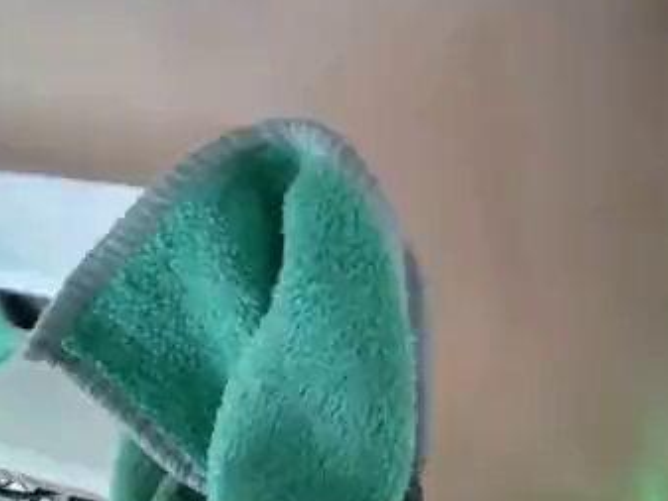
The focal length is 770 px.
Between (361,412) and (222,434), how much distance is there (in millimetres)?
25

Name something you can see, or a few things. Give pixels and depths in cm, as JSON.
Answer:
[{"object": "folded cloth", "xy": [298, 365], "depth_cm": 13.4}]

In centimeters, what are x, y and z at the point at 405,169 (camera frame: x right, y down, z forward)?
(3.8, -4.3, 40.8)

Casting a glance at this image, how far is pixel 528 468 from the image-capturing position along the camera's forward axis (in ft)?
1.93

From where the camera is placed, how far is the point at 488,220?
0.42m

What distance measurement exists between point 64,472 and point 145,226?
486mm

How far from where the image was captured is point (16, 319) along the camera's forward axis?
0.56 metres

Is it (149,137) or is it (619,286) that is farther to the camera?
(149,137)

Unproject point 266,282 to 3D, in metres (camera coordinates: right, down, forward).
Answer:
(-0.014, 0.007, 0.158)

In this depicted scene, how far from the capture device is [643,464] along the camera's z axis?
1.765ft

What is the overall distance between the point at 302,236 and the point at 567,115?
0.25 m

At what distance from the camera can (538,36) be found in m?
0.33

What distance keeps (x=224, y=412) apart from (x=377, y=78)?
10.47 inches

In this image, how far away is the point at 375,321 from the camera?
0.461 feet

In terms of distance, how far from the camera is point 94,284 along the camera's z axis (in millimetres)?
155

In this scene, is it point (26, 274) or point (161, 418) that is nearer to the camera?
point (161, 418)

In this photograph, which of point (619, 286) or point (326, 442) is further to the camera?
point (619, 286)

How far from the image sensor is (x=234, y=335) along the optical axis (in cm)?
15.8
